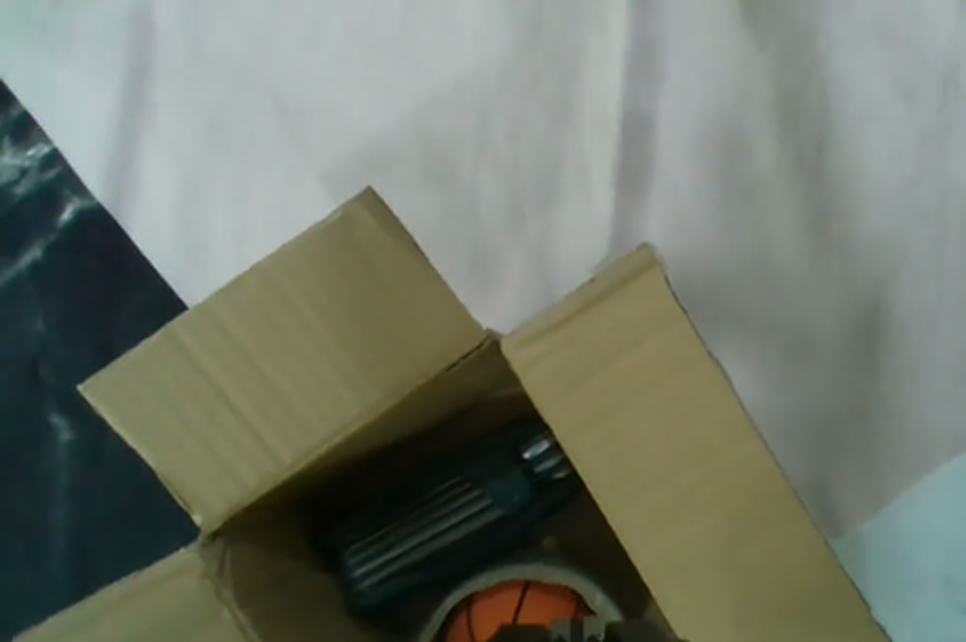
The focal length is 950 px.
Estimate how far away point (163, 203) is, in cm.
43.7
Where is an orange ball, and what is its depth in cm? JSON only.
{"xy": [529, 602], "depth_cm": 37.4}
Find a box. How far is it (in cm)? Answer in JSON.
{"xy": [330, 357], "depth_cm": 28.5}
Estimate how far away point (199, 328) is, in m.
0.284
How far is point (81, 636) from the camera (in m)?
0.268
